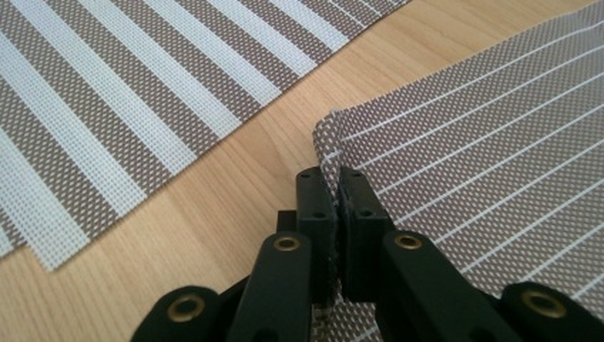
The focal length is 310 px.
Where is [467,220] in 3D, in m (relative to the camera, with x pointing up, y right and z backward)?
(-0.021, 0.072, -0.134)

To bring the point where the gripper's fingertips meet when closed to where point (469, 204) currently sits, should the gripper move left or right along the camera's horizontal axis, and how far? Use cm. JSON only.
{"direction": "right", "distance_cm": 6.6}

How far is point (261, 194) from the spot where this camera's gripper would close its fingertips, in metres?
0.03

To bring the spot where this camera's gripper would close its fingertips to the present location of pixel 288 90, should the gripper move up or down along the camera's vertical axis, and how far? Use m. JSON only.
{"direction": "up", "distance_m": 0.047}

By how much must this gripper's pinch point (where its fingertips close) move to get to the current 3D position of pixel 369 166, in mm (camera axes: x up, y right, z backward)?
(9, 20, -18)

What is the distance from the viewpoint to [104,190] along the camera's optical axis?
129 mm

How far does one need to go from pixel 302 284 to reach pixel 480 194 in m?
0.12

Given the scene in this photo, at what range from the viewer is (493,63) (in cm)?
17.1

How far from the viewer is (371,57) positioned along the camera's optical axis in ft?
0.54

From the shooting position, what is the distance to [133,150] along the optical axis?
0.447 ft

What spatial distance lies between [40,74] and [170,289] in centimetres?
12.7

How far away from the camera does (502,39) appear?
17.9cm

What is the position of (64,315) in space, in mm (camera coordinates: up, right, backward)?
(-51, -83, -108)

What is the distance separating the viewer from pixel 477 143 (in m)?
0.15

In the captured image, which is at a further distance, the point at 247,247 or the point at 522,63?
the point at 522,63

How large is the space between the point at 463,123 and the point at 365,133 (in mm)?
51

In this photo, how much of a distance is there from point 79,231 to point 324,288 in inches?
4.12

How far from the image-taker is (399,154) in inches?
5.64

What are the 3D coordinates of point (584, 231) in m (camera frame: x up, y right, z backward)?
(-0.027, 0.124, -0.135)

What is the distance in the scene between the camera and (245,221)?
127 millimetres

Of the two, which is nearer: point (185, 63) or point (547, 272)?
point (547, 272)

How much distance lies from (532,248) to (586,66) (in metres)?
0.12

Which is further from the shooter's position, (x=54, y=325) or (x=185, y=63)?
(x=185, y=63)

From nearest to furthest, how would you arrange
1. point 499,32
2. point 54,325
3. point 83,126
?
point 54,325
point 83,126
point 499,32

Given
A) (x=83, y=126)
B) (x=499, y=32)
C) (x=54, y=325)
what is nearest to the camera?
(x=54, y=325)

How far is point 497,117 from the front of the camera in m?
0.16

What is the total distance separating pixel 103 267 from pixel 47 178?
0.152 ft
